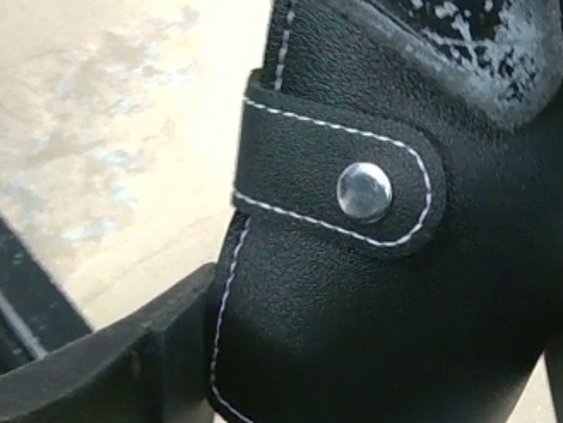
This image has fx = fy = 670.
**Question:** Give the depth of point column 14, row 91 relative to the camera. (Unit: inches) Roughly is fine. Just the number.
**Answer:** 18

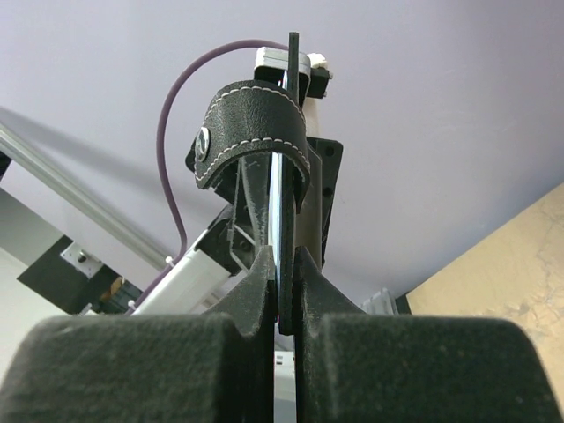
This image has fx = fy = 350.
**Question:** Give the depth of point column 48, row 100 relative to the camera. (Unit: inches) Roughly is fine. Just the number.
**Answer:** 26

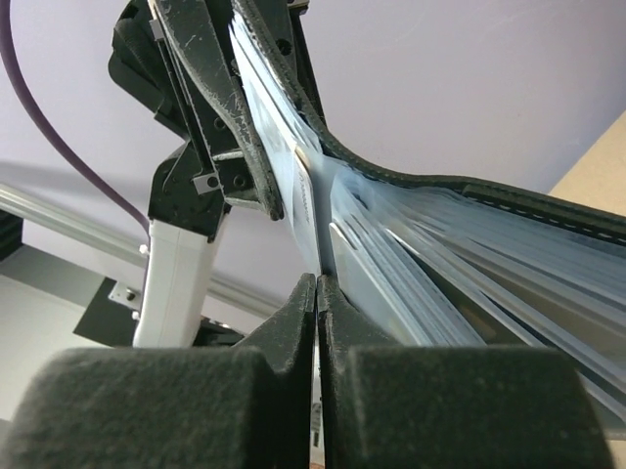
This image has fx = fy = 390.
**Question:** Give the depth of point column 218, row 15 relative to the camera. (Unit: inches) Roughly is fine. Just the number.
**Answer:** 7

